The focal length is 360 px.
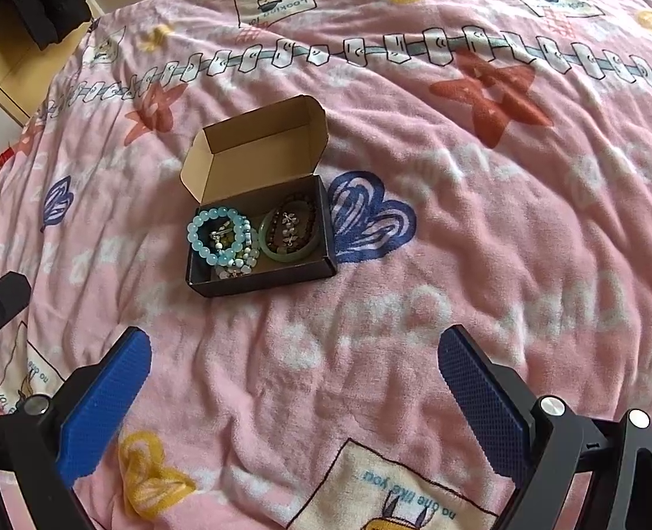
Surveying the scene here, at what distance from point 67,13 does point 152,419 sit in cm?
190.4

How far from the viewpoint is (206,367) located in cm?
34.9

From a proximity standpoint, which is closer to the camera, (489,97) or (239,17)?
(489,97)

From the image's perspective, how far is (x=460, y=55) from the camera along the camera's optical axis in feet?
1.356

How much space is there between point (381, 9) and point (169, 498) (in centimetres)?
71.0

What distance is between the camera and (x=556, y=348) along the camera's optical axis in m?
0.277

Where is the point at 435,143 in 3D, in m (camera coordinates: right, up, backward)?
(0.124, 0.132, -0.376)

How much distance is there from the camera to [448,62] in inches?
16.45

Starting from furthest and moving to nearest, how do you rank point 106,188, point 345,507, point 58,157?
point 58,157
point 106,188
point 345,507

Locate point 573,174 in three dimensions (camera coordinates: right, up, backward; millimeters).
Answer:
(273, 89, -320)

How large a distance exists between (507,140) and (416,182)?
4.89 inches

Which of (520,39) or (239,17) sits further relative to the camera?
(239,17)

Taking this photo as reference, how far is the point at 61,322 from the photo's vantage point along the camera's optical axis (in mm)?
406

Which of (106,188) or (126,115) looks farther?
(126,115)

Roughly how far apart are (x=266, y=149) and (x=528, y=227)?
0.314m

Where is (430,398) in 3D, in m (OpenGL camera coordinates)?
(0.091, -0.116, -0.291)

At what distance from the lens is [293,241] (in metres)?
0.386

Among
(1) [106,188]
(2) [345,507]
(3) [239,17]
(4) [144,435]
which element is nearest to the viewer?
(2) [345,507]

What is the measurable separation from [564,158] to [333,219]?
0.898 ft

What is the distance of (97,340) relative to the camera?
38.6 centimetres

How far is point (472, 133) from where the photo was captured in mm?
381

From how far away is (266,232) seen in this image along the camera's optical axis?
0.396m

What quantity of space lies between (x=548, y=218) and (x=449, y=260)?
116 mm
